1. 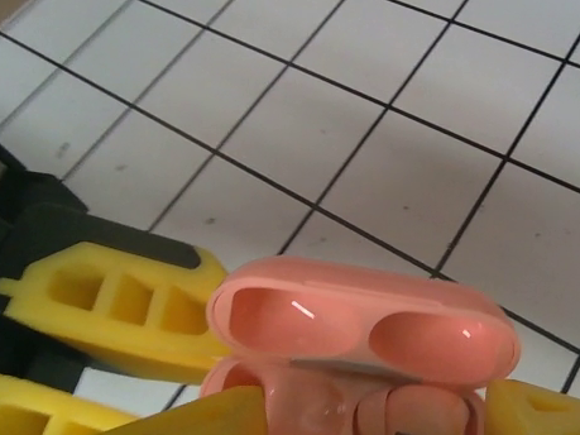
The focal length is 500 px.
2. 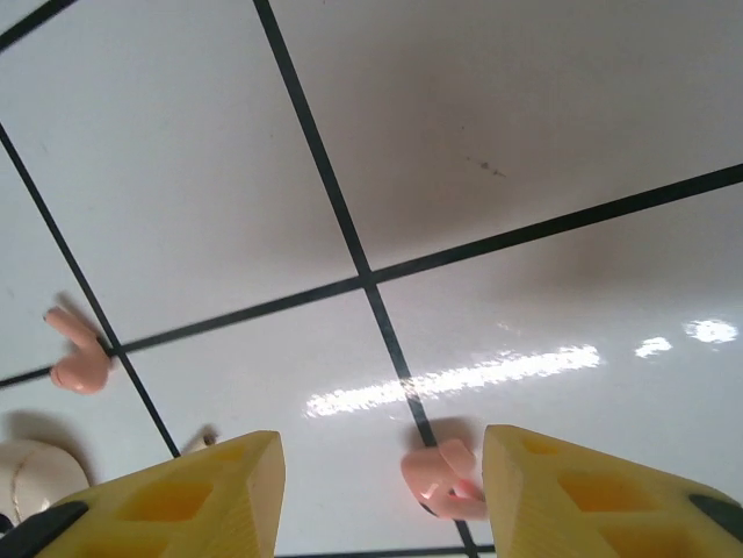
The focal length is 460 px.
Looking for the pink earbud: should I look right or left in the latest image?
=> left
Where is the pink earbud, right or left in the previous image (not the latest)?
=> right
